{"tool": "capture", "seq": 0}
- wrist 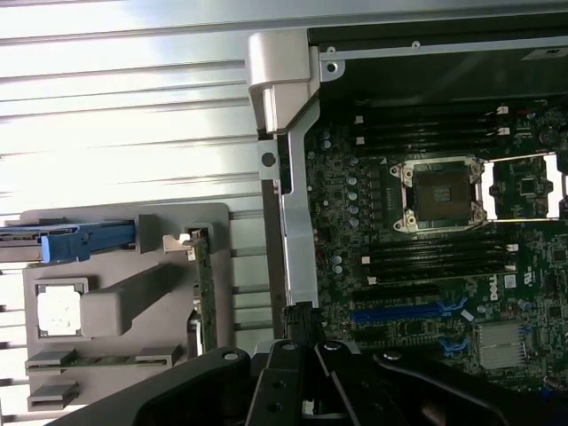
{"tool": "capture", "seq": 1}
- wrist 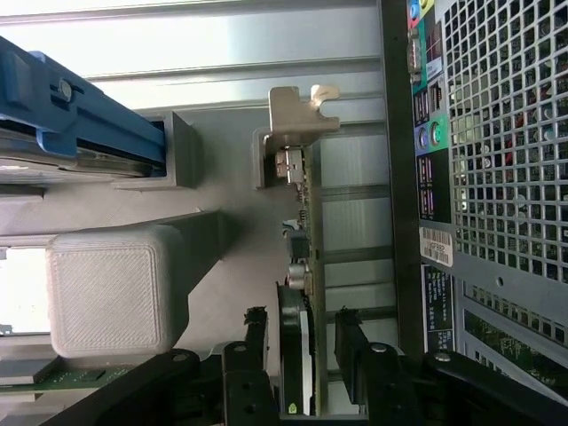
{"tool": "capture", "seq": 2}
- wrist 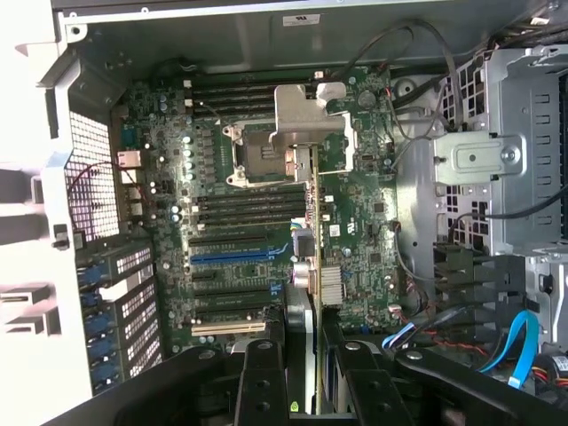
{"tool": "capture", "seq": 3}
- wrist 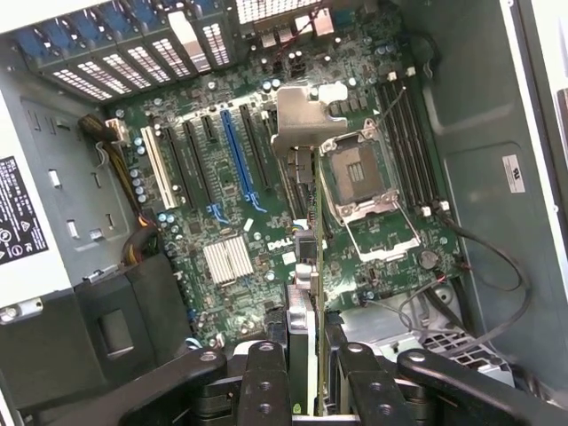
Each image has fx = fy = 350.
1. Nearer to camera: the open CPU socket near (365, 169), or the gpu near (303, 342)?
The gpu
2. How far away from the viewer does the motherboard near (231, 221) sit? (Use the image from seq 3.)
37.4 centimeters
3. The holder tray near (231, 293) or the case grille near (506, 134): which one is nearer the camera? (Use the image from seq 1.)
The case grille
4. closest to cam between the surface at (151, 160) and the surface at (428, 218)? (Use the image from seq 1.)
The surface at (151, 160)
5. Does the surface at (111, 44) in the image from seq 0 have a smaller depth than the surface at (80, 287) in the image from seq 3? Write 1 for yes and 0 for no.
0
